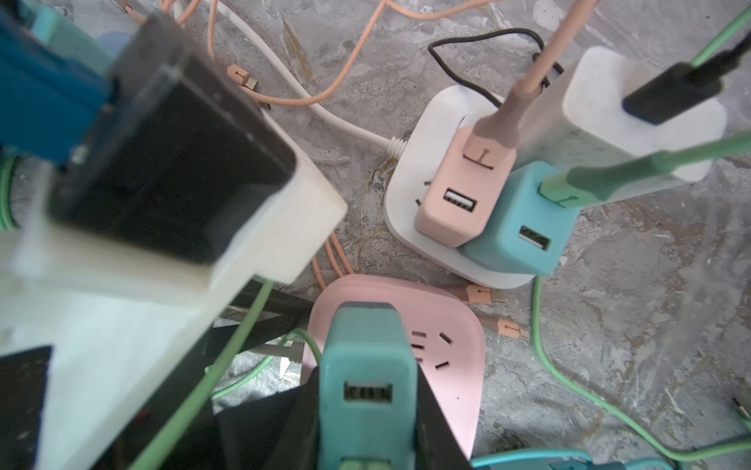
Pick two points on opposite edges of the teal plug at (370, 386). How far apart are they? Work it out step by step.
Actual size ≈ 2.5 cm
Opposite edges: (319, 385), (416, 387)
Apparent size = √((416 - 319)² + (387 - 385)²) = 97 px
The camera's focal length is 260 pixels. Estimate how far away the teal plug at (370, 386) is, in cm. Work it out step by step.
Distance = focal length × actual size / apparent size = 260 × 2.5 / 97 = 6.7 cm
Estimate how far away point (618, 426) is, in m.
0.166
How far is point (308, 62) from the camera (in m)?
0.193
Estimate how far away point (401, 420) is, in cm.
6.6
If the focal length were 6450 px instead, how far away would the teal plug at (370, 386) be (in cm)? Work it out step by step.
Distance = focal length × actual size / apparent size = 6450 × 2.5 / 97 = 166.2 cm
